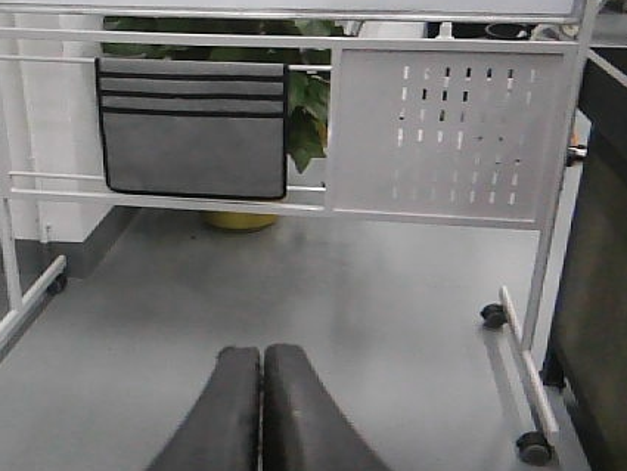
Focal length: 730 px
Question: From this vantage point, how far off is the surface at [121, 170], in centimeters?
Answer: 156.1 centimeters, roughly.

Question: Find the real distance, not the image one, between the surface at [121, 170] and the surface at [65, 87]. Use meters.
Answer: My estimate is 0.437 meters.

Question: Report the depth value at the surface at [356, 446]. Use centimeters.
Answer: That's 8.5 centimeters.

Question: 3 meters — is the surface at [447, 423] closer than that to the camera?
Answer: Yes

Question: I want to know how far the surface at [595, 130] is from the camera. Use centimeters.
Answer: 145.8 centimeters or so.

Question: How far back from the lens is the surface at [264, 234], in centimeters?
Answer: About 240.4 centimeters from the camera.

